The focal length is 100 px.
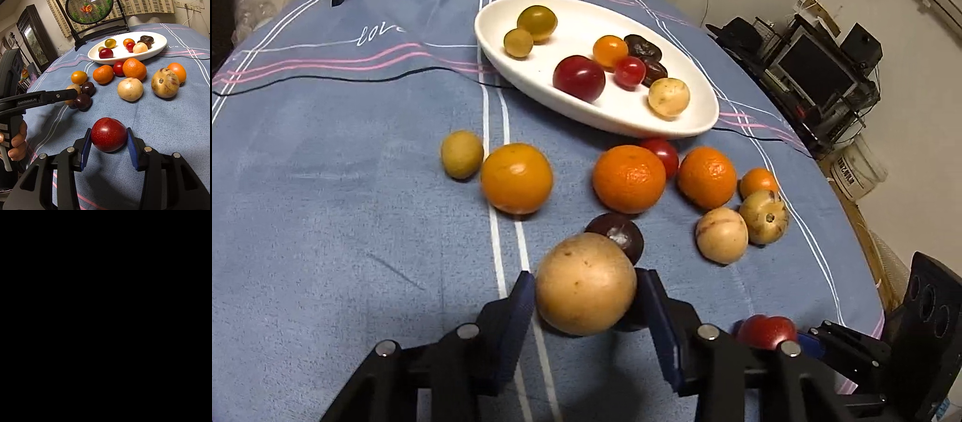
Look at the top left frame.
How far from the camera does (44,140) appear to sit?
0.17 metres

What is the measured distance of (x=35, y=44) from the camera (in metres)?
1.17

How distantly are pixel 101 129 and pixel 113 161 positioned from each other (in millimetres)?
44

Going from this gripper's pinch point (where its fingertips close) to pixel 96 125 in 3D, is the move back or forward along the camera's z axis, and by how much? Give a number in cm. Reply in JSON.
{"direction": "back", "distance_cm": 2.6}

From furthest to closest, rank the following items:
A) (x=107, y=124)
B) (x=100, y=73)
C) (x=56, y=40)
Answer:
(x=56, y=40) > (x=100, y=73) > (x=107, y=124)

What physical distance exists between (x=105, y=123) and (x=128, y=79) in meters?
0.08

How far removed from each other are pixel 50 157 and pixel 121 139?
7.3 cm

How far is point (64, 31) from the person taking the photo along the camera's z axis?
1.05 meters

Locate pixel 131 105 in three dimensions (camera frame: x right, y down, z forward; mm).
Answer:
(41, 1, 150)

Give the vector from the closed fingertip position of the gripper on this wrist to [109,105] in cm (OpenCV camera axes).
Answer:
(0.1, -3.6, 3.7)

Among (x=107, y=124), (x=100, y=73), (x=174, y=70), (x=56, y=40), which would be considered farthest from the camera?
(x=56, y=40)

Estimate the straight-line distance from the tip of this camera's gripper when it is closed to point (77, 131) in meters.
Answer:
0.06

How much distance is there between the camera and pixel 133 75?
6.22 inches

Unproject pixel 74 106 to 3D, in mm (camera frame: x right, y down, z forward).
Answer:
(-60, 2, 188)

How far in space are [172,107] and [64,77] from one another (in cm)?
32.7

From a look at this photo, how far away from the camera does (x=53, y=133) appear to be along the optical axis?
175 mm

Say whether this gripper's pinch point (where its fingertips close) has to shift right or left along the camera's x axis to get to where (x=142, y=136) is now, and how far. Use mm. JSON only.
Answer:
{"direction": "right", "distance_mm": 39}

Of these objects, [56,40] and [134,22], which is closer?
[134,22]

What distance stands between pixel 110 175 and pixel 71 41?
5.413 feet

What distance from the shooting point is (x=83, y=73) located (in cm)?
23.2

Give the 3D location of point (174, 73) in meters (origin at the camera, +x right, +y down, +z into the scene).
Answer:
(0.097, -0.046, 0.111)

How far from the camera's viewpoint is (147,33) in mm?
278

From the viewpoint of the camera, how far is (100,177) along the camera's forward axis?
93mm

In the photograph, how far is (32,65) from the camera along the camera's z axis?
146.2 centimetres

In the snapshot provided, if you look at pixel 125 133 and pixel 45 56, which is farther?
pixel 45 56

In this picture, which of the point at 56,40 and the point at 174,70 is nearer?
the point at 174,70

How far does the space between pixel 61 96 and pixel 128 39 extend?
261 mm
